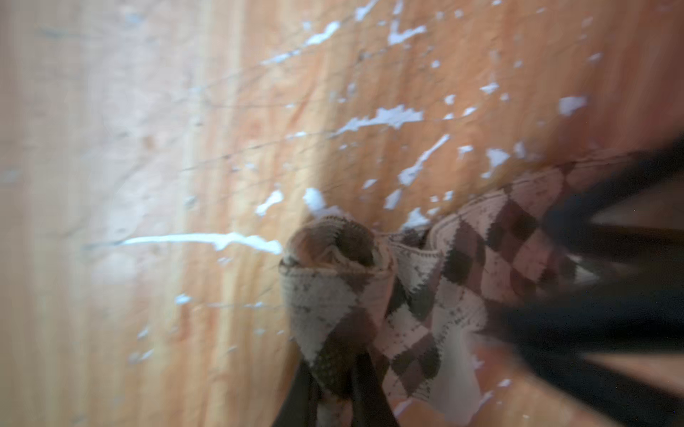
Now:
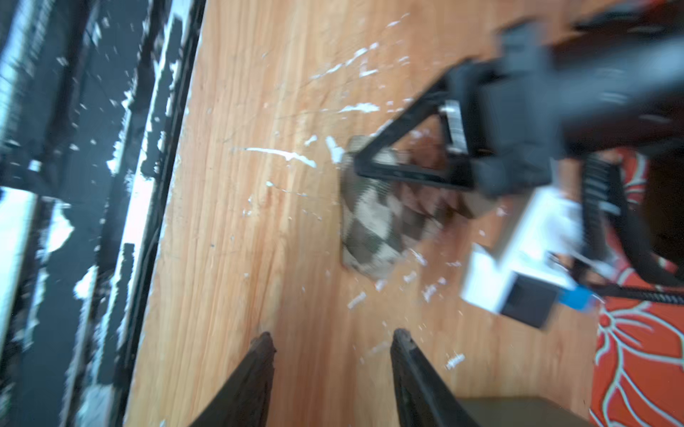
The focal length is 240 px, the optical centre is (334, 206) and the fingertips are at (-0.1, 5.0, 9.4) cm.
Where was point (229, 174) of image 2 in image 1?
[89, 297]
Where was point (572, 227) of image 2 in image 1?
out of view
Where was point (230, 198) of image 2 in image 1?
[100, 338]
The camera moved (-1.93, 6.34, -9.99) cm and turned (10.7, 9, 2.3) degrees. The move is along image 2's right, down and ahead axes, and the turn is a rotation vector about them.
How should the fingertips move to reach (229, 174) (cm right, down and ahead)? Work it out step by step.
Match in image 1: (89, 297)
Lens distortion: small
Without the rotation = (89, 297) rotated by (-10.7, -9, -2.3) degrees = (-36, 396)
Disparity in x = -36 - 229 = -265 px
Pixels from centre = -36 - 334 = -370 px
Depth = (focal length × move right - pixels from centre × move ahead) / disparity = (240 × (-1.93) - (-370) × (-9.99)) / (-265) = (-463.2 - 3696.3) / (-265) = -4159.5 / (-265) = 15.7 cm
Right of the camera = (x - centre x) × depth / focal length = (229 - 334) × 15.7 / 240 = -6.9 cm
Down from the camera = (y - centre y) × depth / focal length = (174 - 206) × 15.7 / 240 = -2.1 cm
From the fingertips = (right, down, depth) - fingertips = (-6.9, -2.1, 15.7) - (-0.1, 5.0, 9.4) = (-6.8, -7.1, 6.3) cm
Is that point where the fingertips would close? no
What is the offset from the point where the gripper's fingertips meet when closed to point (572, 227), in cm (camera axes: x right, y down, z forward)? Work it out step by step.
Match in image 1: out of view, so can't triangulate
Depth ≈ 12.4 cm
Right of the camera = (x - centre x) × depth / focal length = (572 - 334) × 12.4 / 240 = 12.3 cm
Down from the camera = (y - centre y) × depth / focal length = (227 - 206) × 12.4 / 240 = 1.1 cm
From the fingertips = (right, down, depth) - fingertips = (12.3, 1.1, 12.4) - (-0.1, 5.0, 9.4) = (12.4, -3.9, 3.0) cm
Is that point where the fingertips would close? no
